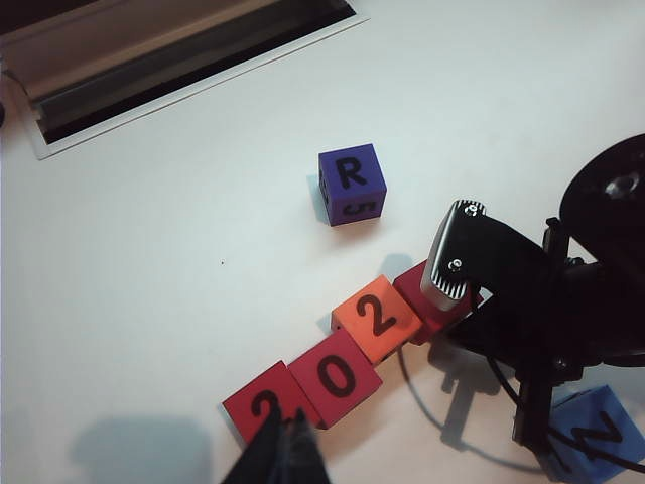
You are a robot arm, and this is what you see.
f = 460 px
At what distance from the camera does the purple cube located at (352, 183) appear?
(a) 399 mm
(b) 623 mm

a

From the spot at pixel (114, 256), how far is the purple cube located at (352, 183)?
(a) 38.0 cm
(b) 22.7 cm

b

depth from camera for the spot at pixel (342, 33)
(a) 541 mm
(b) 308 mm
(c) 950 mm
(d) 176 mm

a

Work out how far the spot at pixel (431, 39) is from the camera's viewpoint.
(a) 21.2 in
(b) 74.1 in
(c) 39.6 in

a

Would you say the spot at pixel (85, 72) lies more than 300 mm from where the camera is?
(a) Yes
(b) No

a

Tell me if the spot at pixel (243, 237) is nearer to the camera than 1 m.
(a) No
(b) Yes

b

